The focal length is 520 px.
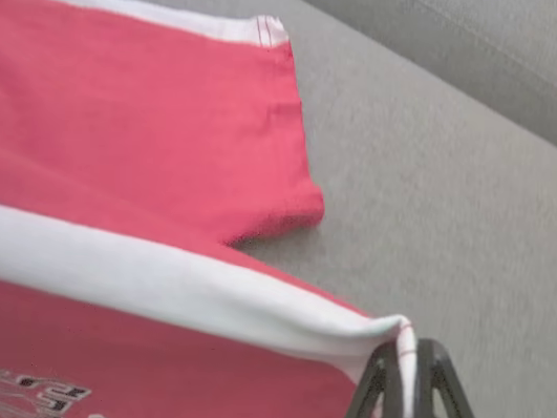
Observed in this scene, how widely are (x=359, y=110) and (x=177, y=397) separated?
0.749 feet

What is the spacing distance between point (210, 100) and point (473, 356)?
187 mm

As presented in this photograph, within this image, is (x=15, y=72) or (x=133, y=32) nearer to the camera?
(x=15, y=72)

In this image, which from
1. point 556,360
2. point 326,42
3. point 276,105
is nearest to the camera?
point 556,360

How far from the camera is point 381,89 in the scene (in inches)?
13.44

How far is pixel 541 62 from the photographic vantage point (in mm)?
459

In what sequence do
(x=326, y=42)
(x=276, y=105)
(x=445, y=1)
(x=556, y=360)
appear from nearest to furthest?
(x=556, y=360)
(x=276, y=105)
(x=326, y=42)
(x=445, y=1)

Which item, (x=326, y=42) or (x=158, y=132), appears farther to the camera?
(x=326, y=42)

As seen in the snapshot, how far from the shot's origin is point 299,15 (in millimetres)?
365

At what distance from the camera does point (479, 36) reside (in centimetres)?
46.3

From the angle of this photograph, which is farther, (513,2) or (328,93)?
(513,2)

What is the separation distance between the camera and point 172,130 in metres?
0.277

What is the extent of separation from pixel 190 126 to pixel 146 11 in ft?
0.263

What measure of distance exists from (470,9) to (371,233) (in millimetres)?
292

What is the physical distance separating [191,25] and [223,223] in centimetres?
13.3

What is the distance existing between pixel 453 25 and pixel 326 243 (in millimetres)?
298

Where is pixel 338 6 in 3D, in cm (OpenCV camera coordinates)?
(5.5, -17.4, 49.5)

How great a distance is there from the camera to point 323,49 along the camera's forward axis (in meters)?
0.350

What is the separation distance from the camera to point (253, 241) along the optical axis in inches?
9.94

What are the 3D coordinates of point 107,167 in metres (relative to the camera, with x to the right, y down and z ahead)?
(-0.072, -0.016, 0.256)

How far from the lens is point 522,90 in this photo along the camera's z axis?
1.529 feet

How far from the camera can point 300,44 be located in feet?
1.136

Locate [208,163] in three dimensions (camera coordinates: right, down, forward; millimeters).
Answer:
(-32, -20, 269)
